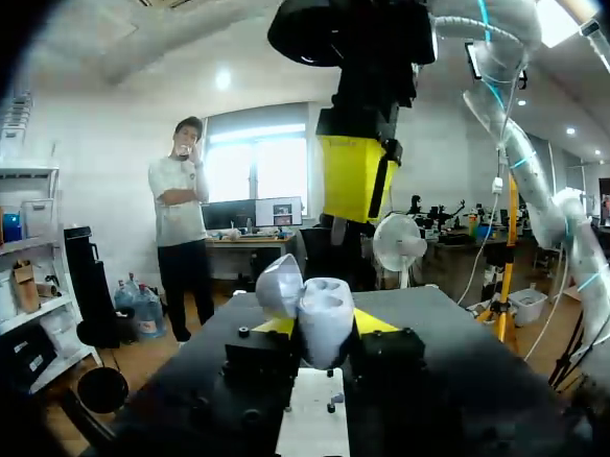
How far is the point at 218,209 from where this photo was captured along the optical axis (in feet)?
8.789

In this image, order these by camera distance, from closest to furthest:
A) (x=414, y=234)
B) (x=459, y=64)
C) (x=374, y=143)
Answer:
(x=374, y=143) → (x=414, y=234) → (x=459, y=64)

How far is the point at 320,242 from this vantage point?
5.842 feet

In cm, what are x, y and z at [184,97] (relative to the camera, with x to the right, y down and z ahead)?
(-161.9, -169.0, 218.1)

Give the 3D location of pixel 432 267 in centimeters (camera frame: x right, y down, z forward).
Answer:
(102.0, 31.8, 153.2)

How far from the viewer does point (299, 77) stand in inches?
84.06

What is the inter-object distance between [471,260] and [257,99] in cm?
302.7

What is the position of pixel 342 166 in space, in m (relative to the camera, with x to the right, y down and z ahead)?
(0.015, -0.026, 0.089)

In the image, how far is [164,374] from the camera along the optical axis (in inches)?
10.93

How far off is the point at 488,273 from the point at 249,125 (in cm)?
336.6

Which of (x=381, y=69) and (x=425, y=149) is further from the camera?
(x=425, y=149)

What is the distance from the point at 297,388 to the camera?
10.78 inches

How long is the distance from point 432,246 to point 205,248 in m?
1.686

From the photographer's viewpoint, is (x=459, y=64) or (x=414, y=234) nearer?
(x=414, y=234)

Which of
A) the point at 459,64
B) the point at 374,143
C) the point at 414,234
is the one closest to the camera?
the point at 374,143

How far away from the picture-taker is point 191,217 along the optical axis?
1.265 metres

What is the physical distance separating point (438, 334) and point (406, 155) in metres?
2.741

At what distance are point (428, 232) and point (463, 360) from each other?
5.202 feet

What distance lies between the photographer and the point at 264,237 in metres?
2.301

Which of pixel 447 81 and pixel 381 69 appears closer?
pixel 381 69

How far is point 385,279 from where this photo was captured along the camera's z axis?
2.103m

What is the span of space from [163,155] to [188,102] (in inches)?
31.47

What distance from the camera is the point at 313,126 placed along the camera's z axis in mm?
2799
